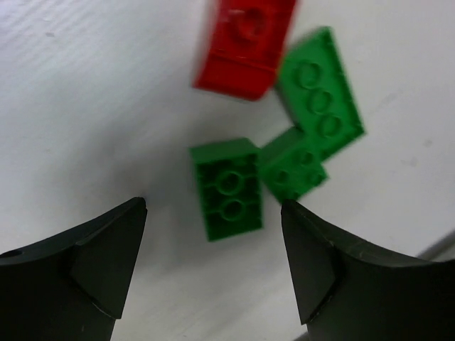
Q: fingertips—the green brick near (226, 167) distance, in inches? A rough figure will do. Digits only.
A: 1
